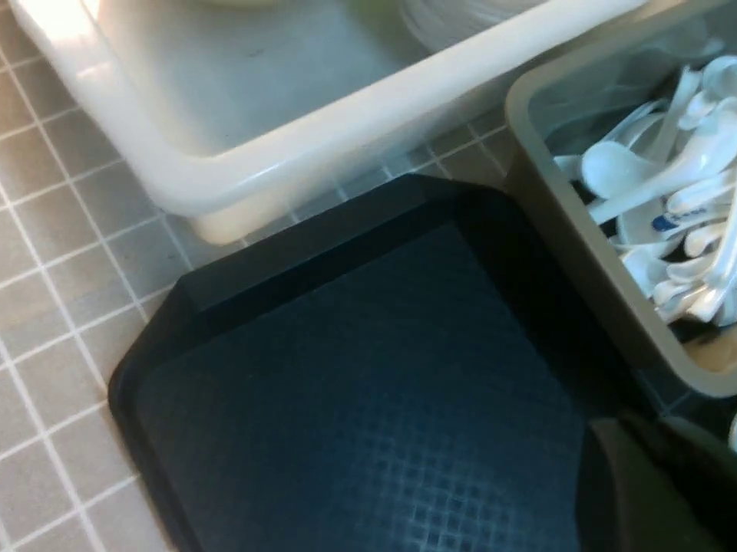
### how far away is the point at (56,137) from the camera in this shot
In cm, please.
about 47.2 cm

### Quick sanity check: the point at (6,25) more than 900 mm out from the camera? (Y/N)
N

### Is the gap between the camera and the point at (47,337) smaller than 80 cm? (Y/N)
Y

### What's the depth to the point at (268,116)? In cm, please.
about 50.3 cm

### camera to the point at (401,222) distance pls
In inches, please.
about 18.5 in

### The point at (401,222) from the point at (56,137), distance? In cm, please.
about 23.7 cm

